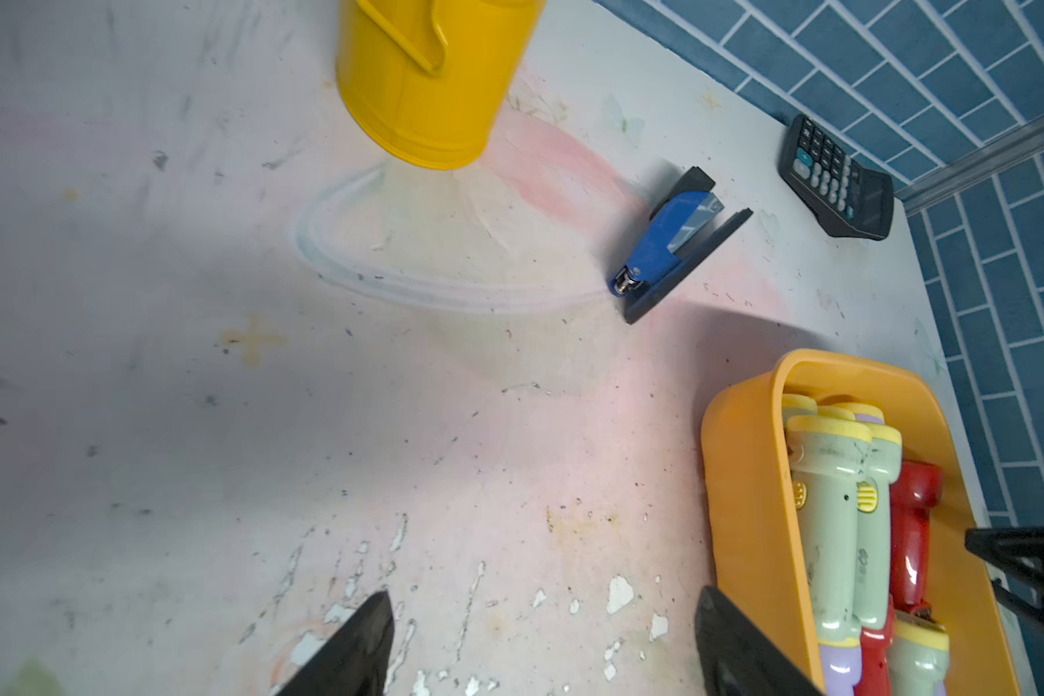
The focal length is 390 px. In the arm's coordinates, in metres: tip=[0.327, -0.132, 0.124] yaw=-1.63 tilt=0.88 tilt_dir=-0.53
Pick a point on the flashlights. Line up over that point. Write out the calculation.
Flashlights: at (835, 512)
Where the gripper would land: (430, 544)
Offset right in the image ≈ 0.248 m
Offset up in the image ≈ 0.011 m
Image right, in the arm's axes = (cos(yaw), sin(yaw)) = (cos(-1.63), sin(-1.63)) = (-0.059, -0.998)
Image up, in the arm's axes = (-sin(yaw), cos(yaw)) = (0.998, -0.059)
Move = offset right · image right + offset up · image up = 0.248 · (-0.059, -0.998) + 0.011 · (0.998, -0.059) = (-0.004, -0.248) m
Target = tip + move = (0.327, -0.132) + (-0.004, -0.248) = (0.323, -0.380) m
Distance to move = √((-0.004)² + (-0.248)²) = 0.248 m
Already lined up (within 0.02 m)? 0.248 ≥ 0.02, so no
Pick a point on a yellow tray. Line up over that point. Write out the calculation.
Yellow tray: at (748, 481)
Where the gripper would land: (430, 544)
Offset right in the image ≈ 0.177 m
Offset up in the image ≈ 0.029 m
Image right, in the arm's axes = (cos(yaw), sin(yaw)) = (cos(-1.63), sin(-1.63)) = (-0.059, -0.998)
Image up, in the arm's axes = (-sin(yaw), cos(yaw)) = (0.998, -0.059)
Move = offset right · image right + offset up · image up = 0.177 · (-0.059, -0.998) + 0.029 · (0.998, -0.059) = (0.018, -0.178) m
Target = tip + move = (0.327, -0.132) + (0.018, -0.178) = (0.345, -0.310) m
Distance to move = √(0.018² + (-0.178)²) = 0.179 m
Already lined up (within 0.02 m)? 0.179 ≥ 0.02, so no
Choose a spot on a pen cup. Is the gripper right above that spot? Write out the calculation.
Pen cup: at (421, 83)
Where the gripper would land: (430, 544)
Offset right in the image ≈ -0.034 m
Offset up in the image ≈ 0.197 m
Image right, in the arm's axes = (cos(yaw), sin(yaw)) = (cos(-1.63), sin(-1.63)) = (-0.059, -0.998)
Image up, in the arm's axes = (-sin(yaw), cos(yaw)) = (0.998, -0.059)
Move = offset right · image right + offset up · image up = -0.034 · (-0.059, -0.998) + 0.197 · (0.998, -0.059) = (0.199, 0.022) m
Target = tip + move = (0.327, -0.132) + (0.199, 0.022) = (0.526, -0.110) m
Distance to move = √(0.199² + 0.022²) = 0.200 m
Lined up (within 0.02 m)? 0.200 ≥ 0.02, so no
